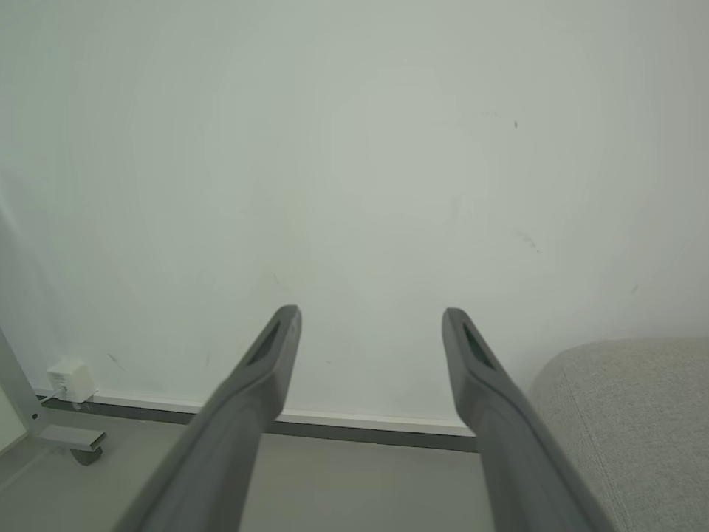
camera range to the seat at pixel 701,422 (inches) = 10.2
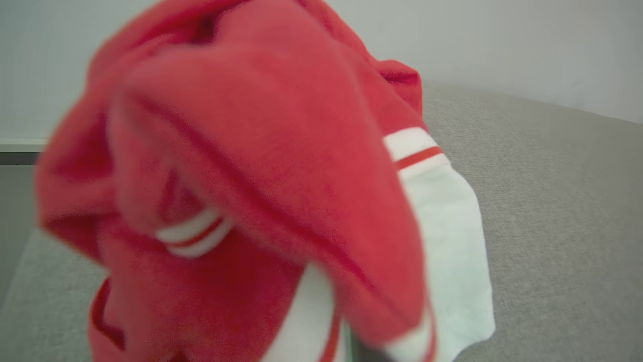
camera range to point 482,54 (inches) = 14.8
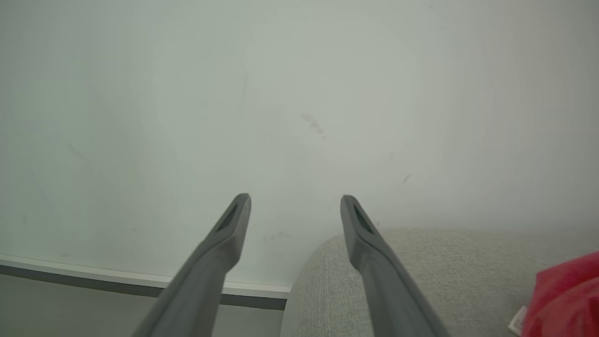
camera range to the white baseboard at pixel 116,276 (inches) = 19.6
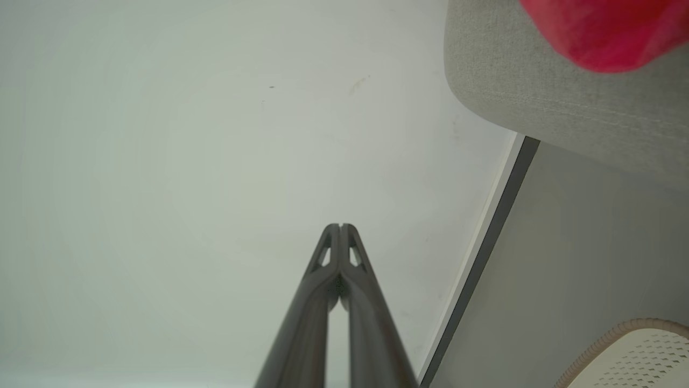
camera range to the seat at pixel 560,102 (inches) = 7.5
